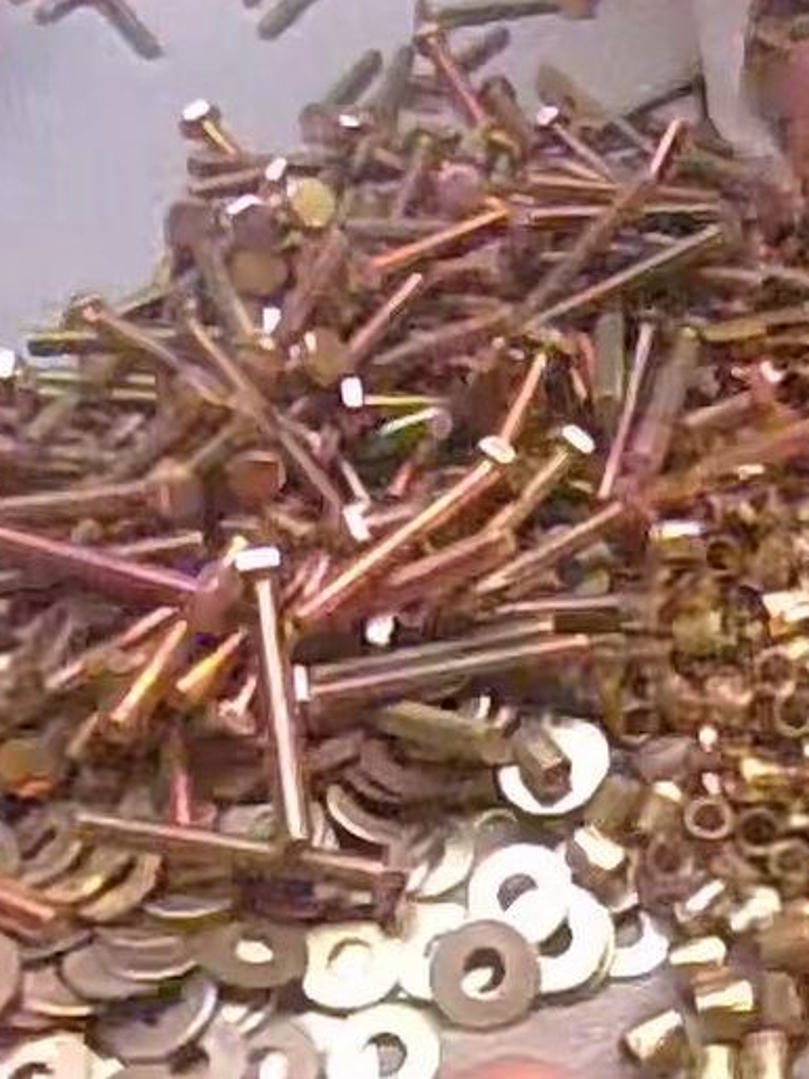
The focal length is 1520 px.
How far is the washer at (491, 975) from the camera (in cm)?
29.7
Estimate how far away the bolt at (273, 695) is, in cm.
31.5
